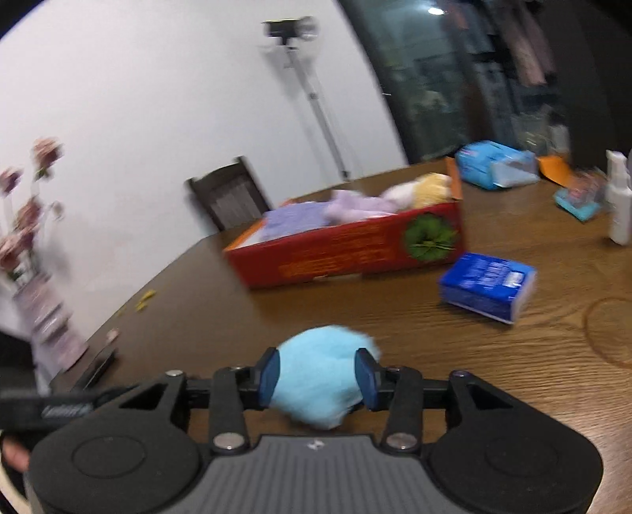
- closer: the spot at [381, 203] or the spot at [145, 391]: spot at [145, 391]
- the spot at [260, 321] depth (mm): 349
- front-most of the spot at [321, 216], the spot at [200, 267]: spot at [321, 216]
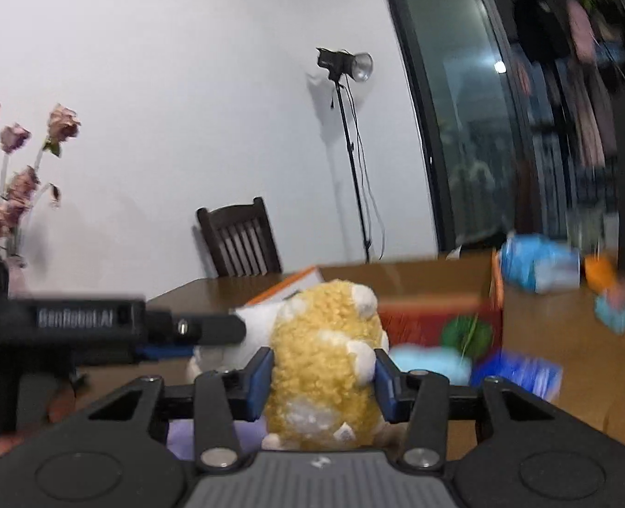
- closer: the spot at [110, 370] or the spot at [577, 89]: spot at [110, 370]
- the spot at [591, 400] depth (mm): 205
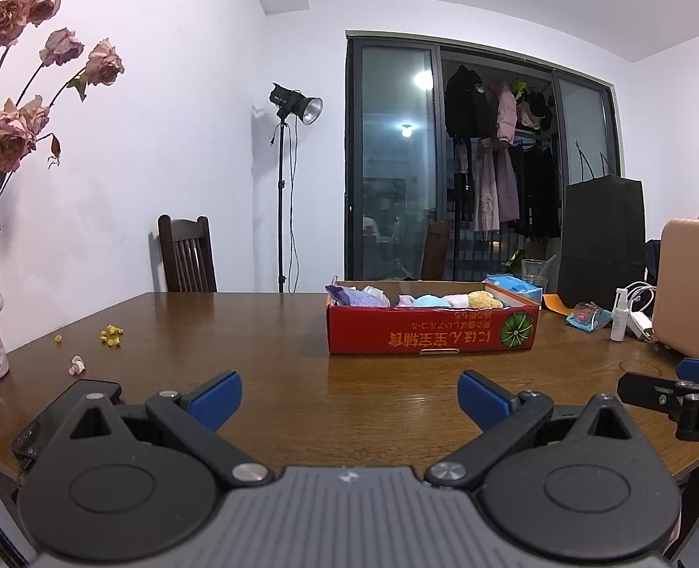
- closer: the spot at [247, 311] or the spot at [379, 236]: spot at [247, 311]
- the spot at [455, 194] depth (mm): 3431
